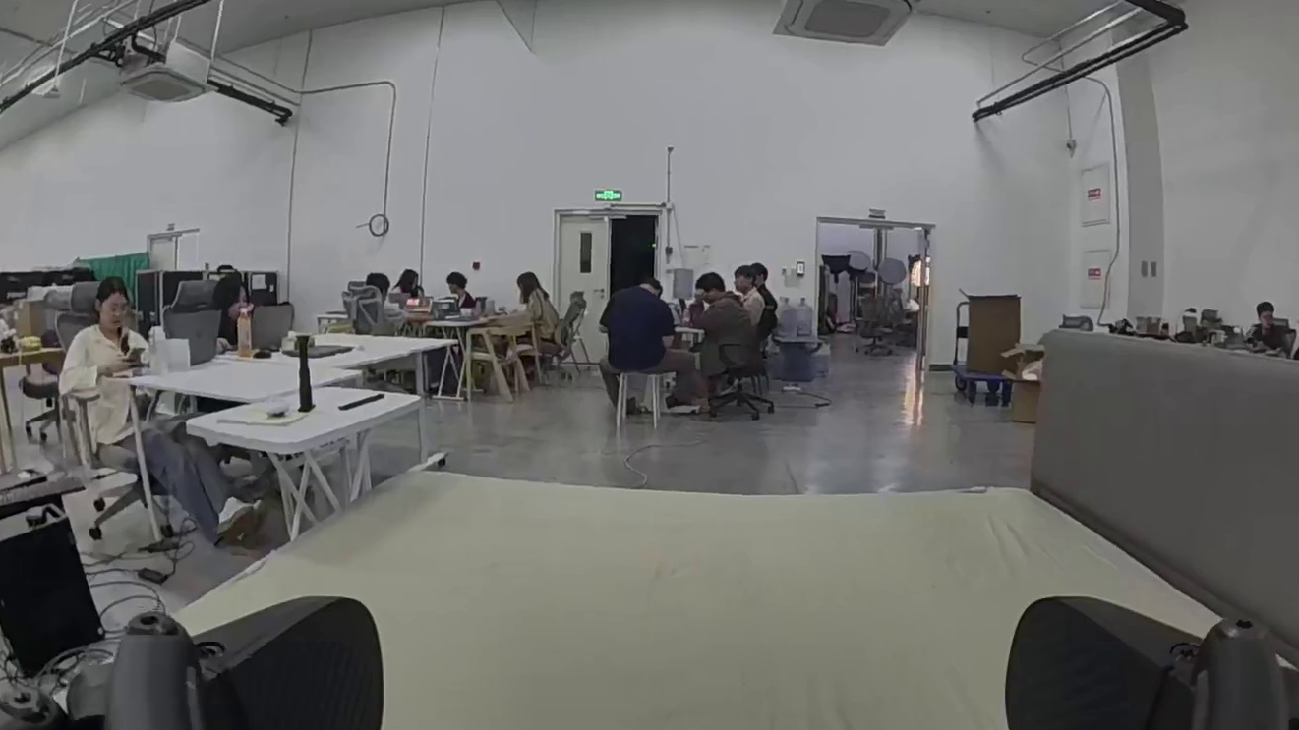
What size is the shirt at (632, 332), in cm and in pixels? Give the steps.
Actual size ≈ 62.3 cm
Edges: (615, 368), (653, 293)
Size in pixels = √((653 - 615)² + (368 - 293)²) = 84 px
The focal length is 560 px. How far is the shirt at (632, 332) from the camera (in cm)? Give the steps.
Depth = focal length · actual size / size in pixels = 560 · 62.3 / 84 = 415.3 cm
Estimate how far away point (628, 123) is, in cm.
727.1
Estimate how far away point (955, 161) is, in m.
7.261
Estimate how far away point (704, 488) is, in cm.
306.4
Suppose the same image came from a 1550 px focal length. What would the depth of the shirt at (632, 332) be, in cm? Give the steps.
Depth = focal length · actual size / size in pixels = 1550 · 62.3 / 84 = 1149.6 cm
